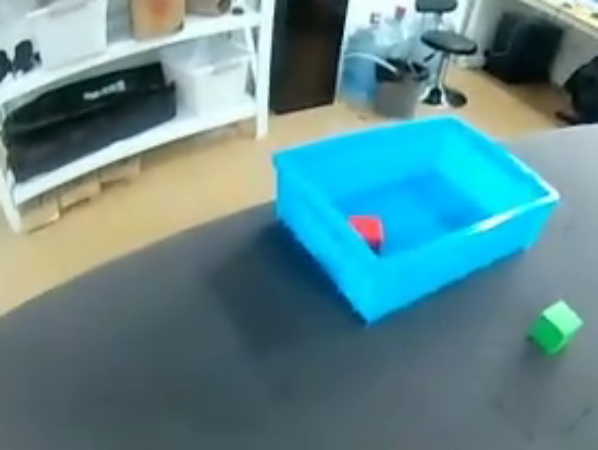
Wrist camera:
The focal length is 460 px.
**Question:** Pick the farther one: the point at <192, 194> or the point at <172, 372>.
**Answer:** point at <192, 194>

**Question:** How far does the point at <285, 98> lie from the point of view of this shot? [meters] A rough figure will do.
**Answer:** 2.1

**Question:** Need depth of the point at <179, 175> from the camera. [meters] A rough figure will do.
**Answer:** 1.8

